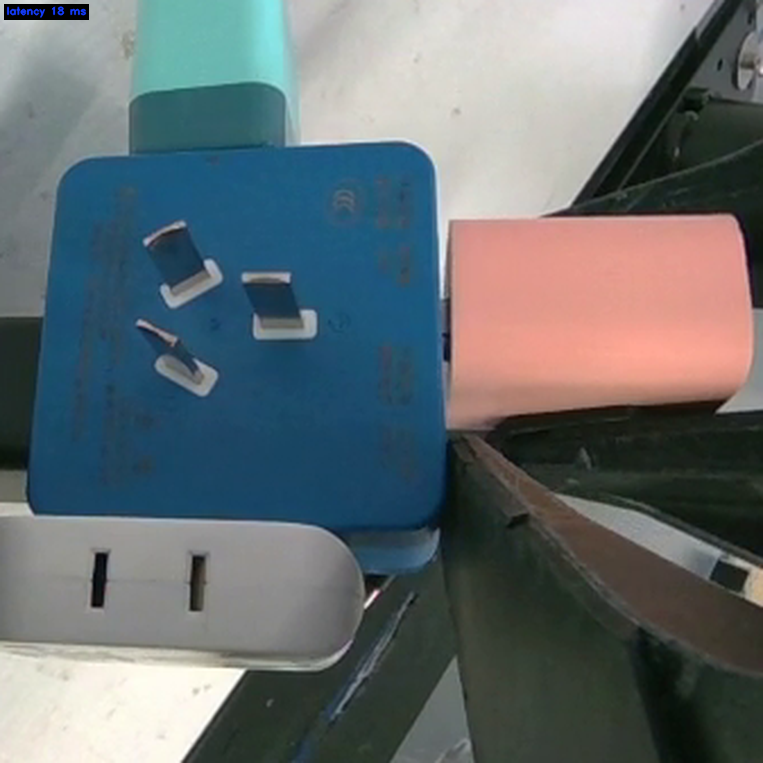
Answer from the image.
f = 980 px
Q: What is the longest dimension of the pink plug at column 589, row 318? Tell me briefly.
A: Roughly 0.043 m at its longest.
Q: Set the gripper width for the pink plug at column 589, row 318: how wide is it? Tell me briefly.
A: Around 0.028 m across.
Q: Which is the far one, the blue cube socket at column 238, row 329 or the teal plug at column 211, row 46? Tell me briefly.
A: I think the teal plug.
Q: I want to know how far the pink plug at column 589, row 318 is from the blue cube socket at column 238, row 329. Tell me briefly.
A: The distance is about 0.051 m.
